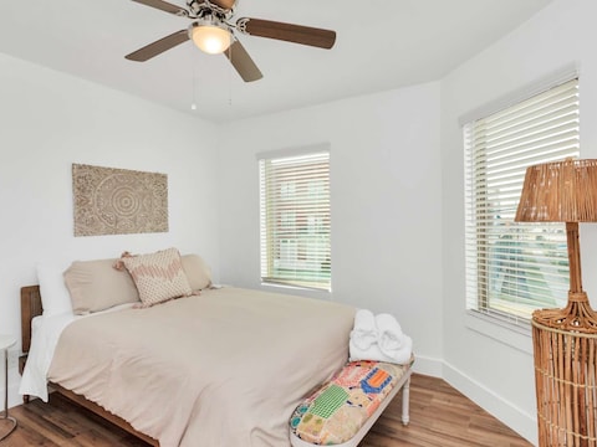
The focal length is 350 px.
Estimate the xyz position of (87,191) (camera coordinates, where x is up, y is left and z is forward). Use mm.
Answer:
(272, 1805, 2995)

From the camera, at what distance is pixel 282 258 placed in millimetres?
3935

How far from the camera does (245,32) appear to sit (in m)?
1.75

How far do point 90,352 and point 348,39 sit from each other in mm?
2577

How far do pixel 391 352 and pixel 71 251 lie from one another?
8.68 ft

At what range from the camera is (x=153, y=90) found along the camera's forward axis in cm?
320

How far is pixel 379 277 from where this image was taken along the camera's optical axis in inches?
129

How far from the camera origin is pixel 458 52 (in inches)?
99.6

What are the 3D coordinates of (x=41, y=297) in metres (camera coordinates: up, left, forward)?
(-0.55, 1.89, 2.58)

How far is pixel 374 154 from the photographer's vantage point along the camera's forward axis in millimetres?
3276

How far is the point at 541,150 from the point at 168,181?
10.7 ft

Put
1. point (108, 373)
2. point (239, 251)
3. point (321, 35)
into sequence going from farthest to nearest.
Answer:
point (239, 251) → point (108, 373) → point (321, 35)

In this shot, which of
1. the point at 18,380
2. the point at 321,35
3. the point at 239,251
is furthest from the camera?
the point at 239,251

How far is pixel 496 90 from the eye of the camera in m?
2.41

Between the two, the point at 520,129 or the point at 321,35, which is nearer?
the point at 321,35

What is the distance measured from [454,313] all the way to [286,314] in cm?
145

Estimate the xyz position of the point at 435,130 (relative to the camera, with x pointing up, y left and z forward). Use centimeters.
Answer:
(80, -119, 301)

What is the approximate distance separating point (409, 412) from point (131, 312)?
2.10 meters

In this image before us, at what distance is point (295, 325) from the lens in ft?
7.18

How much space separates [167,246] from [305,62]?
2.27 metres

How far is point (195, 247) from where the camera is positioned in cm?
397

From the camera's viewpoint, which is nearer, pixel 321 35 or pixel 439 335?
pixel 321 35

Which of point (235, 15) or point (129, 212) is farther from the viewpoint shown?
point (129, 212)
